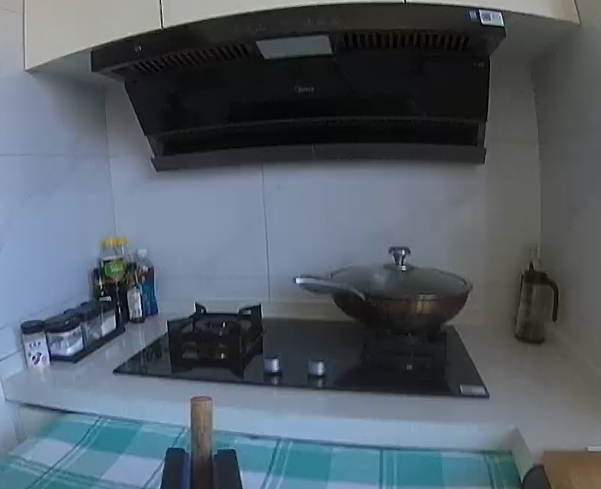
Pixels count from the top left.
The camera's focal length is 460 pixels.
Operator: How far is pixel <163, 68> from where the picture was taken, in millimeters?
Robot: 993 mm
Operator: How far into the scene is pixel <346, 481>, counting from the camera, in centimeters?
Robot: 60.2 cm
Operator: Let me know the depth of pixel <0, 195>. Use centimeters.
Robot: 85.2 cm
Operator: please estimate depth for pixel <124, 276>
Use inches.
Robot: 48.2 in
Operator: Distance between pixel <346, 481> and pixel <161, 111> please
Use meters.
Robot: 0.956 m
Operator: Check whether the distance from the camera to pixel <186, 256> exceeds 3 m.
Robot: No
